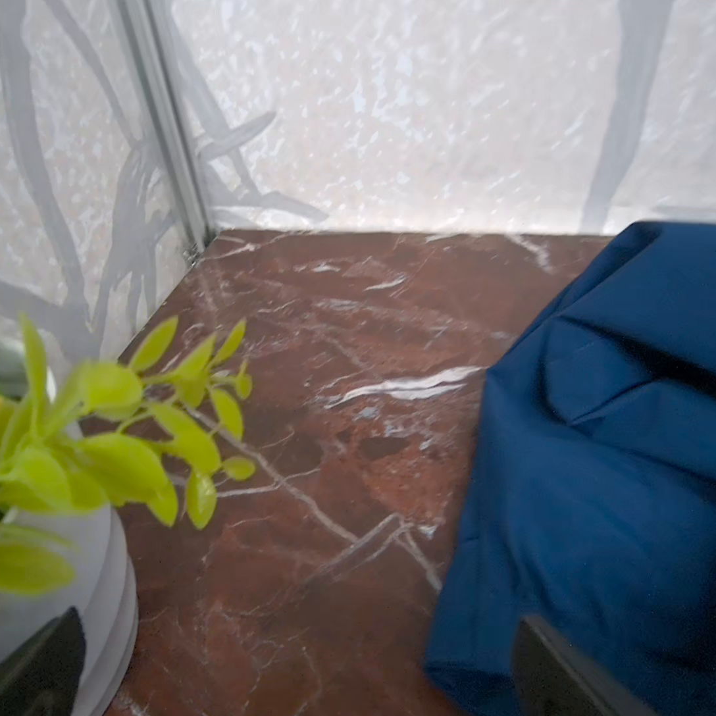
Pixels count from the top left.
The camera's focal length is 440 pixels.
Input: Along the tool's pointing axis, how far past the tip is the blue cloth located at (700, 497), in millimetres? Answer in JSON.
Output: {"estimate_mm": 81}
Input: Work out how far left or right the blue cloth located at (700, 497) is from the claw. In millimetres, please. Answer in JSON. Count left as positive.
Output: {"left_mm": -168}
